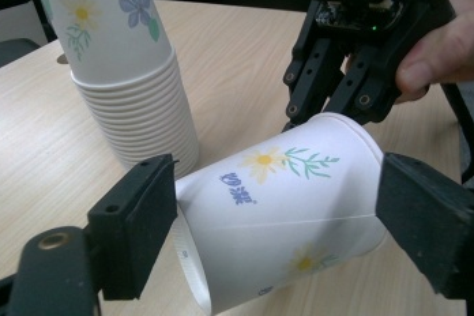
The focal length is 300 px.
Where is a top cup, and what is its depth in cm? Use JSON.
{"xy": [106, 23], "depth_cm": 16.5}
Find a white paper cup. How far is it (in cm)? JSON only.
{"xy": [277, 219], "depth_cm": 9.5}
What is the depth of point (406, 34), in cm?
13.8
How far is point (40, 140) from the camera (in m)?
0.31
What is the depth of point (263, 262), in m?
0.09
